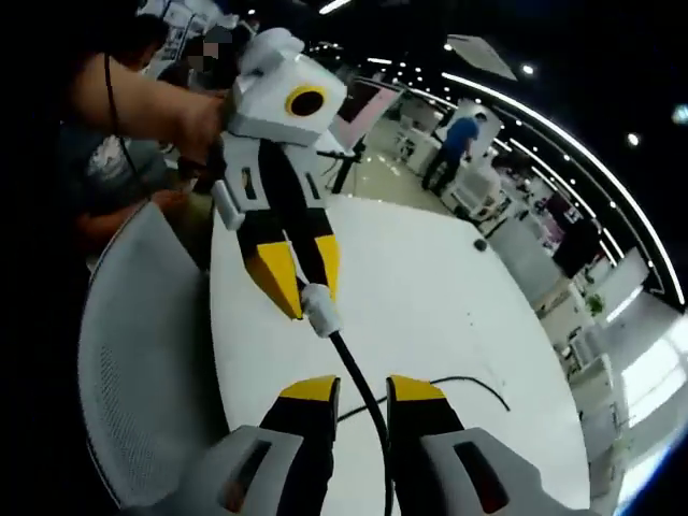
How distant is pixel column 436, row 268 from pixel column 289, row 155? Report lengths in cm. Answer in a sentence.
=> From pixel column 289, row 155 to pixel column 436, row 268 it is 59.6cm.
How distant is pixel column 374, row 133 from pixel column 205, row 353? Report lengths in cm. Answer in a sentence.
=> From pixel column 205, row 353 to pixel column 374, row 133 it is 524.0cm.
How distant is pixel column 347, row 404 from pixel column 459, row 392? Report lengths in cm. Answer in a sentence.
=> From pixel column 459, row 392 to pixel column 347, row 404 it is 25.6cm.
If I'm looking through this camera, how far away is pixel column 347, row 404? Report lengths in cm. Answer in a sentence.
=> The depth of pixel column 347, row 404 is 30.1cm.
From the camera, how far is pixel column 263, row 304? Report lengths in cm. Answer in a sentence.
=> Relative to the camera, pixel column 263, row 304 sits at a depth of 35.8cm.
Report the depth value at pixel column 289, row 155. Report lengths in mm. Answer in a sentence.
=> In camera coordinates, pixel column 289, row 155 has a depth of 153mm.
